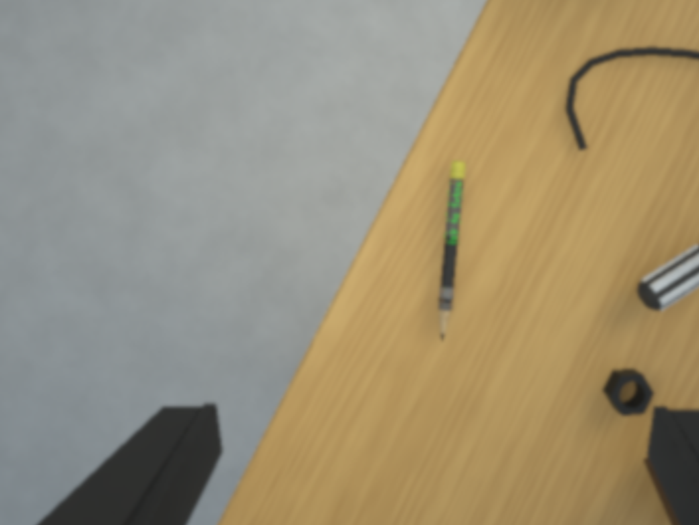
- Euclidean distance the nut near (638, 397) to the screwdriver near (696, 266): 3.7 in.
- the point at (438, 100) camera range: 13.7 in.
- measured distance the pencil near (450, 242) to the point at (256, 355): 32.4 in.
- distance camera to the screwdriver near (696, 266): 13.1 in.
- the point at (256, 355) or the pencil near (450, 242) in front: The pencil near (450, 242).
